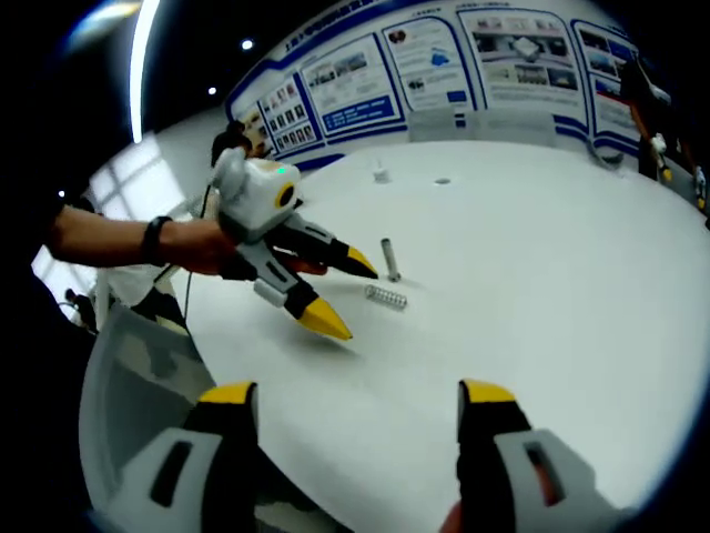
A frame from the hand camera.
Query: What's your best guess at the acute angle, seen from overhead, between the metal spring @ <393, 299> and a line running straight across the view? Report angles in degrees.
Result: 37
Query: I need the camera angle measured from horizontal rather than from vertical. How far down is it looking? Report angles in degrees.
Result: 35
